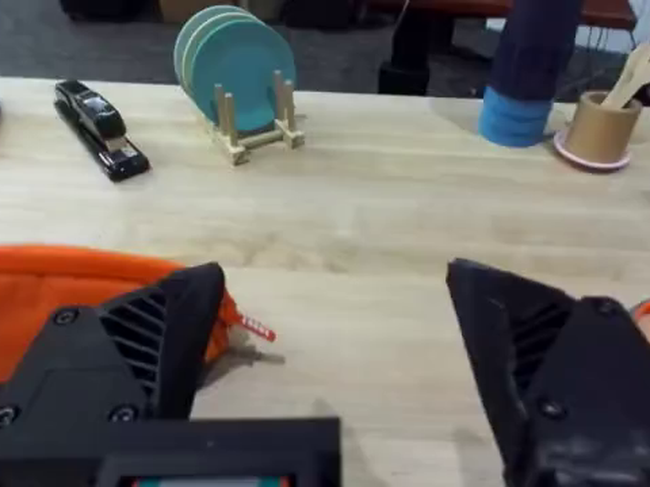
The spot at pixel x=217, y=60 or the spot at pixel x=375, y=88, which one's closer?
spot at pixel x=217, y=60

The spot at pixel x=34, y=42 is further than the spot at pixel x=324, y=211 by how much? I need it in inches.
98

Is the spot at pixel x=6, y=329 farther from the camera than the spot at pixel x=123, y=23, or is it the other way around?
spot at pixel x=123, y=23

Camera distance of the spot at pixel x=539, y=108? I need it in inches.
21

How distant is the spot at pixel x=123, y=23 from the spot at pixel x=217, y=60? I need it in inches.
126

